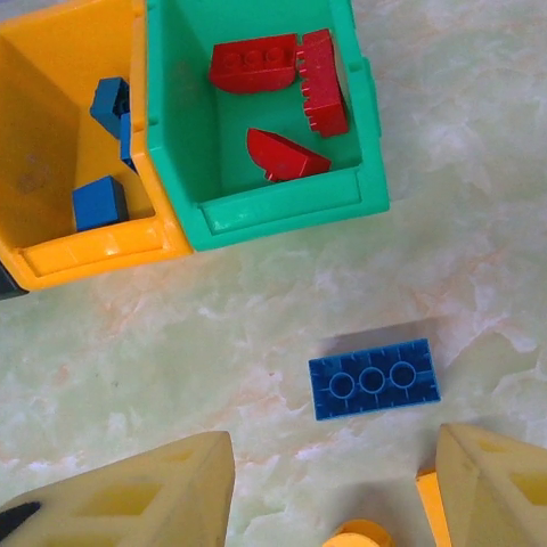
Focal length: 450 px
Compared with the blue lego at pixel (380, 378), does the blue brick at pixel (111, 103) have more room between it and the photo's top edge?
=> no
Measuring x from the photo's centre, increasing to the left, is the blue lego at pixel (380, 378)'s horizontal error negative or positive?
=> negative
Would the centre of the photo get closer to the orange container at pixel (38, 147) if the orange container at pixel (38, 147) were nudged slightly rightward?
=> yes
